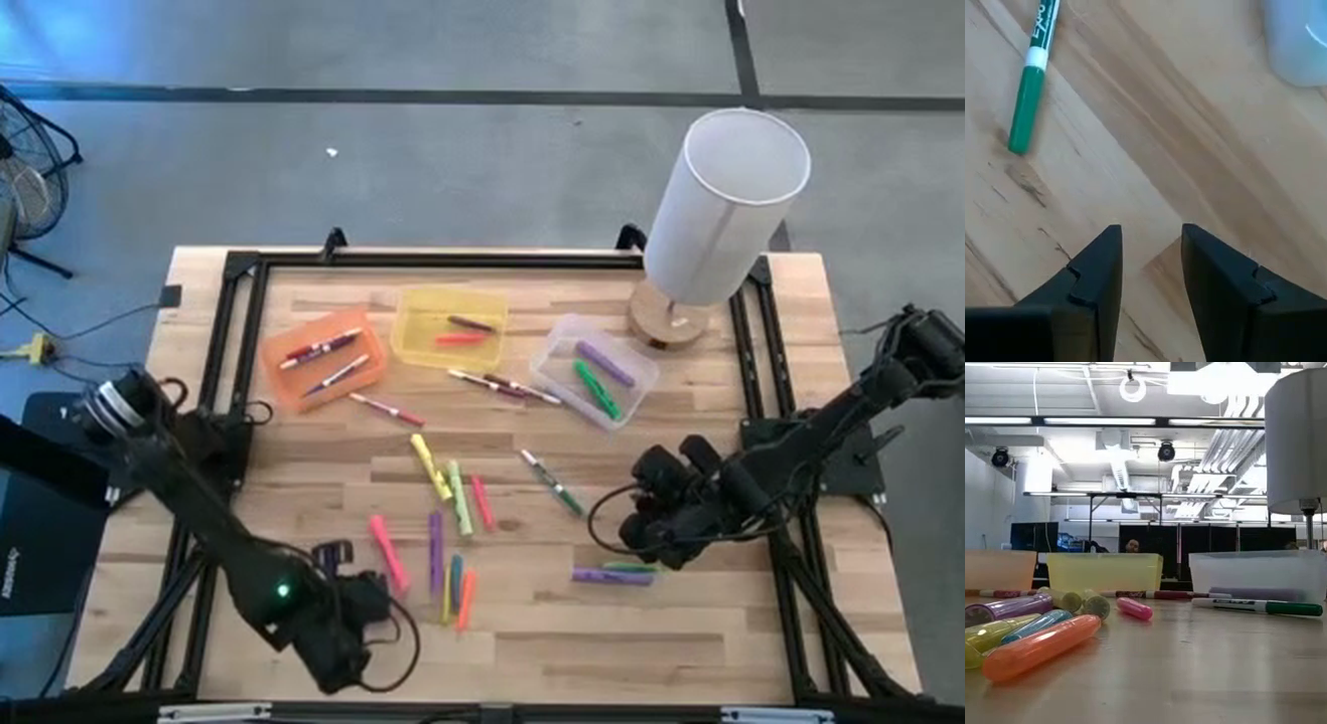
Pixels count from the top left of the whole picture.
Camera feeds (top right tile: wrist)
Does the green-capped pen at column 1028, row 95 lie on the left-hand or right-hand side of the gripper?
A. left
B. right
A.
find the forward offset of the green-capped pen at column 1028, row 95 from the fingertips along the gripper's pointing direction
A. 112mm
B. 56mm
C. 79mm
C.
